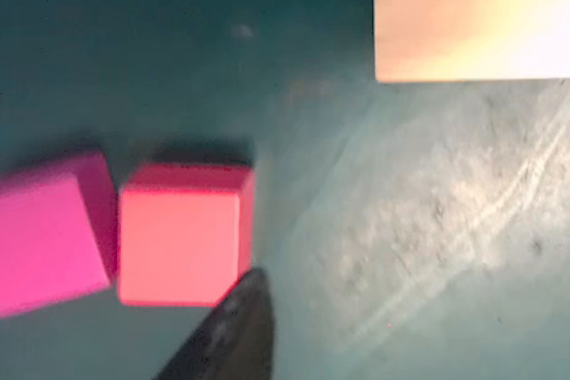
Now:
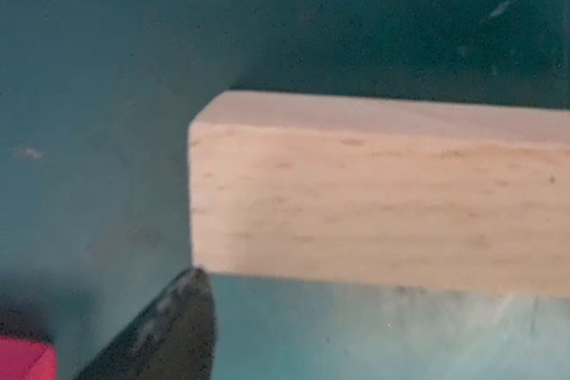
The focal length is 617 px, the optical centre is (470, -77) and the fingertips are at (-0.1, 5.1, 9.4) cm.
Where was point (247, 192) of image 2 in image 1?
[410, 26]
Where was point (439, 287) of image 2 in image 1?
[524, 77]
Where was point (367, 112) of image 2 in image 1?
out of view
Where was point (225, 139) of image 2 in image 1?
out of view
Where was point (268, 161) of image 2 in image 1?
[423, 4]
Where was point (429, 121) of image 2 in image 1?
out of view
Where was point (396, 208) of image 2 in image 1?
[501, 28]
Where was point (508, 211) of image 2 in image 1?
[567, 22]
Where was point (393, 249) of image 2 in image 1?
[498, 56]
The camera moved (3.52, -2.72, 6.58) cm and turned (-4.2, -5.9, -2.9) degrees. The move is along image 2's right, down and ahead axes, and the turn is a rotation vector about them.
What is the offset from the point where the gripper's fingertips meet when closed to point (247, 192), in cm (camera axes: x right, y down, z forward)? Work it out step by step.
In image 1: (410, 26)
Lens distortion: small
Without the rotation = (410, 26) rotated by (4.2, 5.9, 2.9) degrees = (470, -22)
Shift in x = 470 - 247 = 223 px
Pixels from centre = 470 - 470 = 0 px
Depth = (focal length * move right - pixels from centre * move ahead) / shift = (617 * 3.52 - 0 * 6.58) / 223 = (2171.84 - 0) / 223 = 2171.84 / 223 = 9.7 cm
Right of the camera ≈ -3.5 cm
Down from the camera ≈ 3.9 cm
Offset = (right, down, depth) - fingertips = (-3.5, 3.9, 9.7) - (-0.1, 5.1, 9.4) = (-3.4, -1.2, 0.3) cm
Between the fingers? maybe
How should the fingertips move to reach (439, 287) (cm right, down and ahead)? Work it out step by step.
In image 1: (524, 77)
Lens distortion: small
Without the rotation = (524, 77) rotated by (4.2, 5.9, 2.9) degrees = (581, 36)
Shift in y = 36 - 287 = -251 px
Pixels from centre = 36 - (-77) = 113 px
Depth = (focal length * move down - pixels from centre * move ahead) / shift = (617 * (-2.72) - 113 * 6.58) / (-251) = (-1678.24 - 743.54) / (-251) = -2421.78 / (-251) = 9.6 cm
Right of the camera ≈ -0.5 cm
Down from the camera ≈ 5.3 cm
Offset = (right, down, depth) - fingertips = (-0.5, 5.3, 9.6) - (-0.1, 5.1, 9.4) = (-0.4, 0.2, 0.2) cm
Between the fingers? yes
